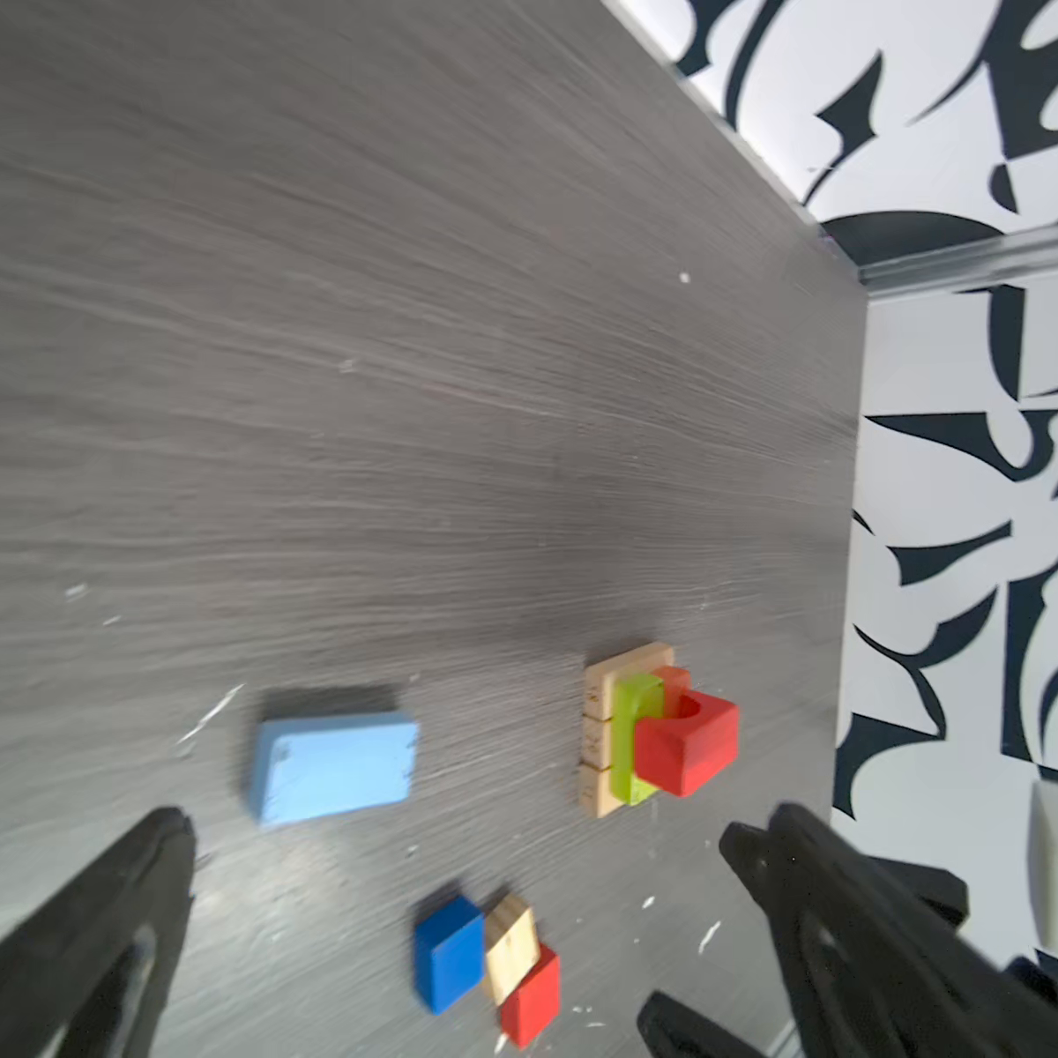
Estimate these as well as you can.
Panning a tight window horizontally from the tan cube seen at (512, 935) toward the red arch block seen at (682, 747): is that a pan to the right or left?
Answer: Right.
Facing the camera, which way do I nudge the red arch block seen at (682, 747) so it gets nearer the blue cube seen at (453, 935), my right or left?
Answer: Right.
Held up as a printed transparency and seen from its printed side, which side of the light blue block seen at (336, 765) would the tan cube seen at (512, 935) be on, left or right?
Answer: Right.
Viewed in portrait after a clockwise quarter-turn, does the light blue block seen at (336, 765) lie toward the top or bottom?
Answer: Top.
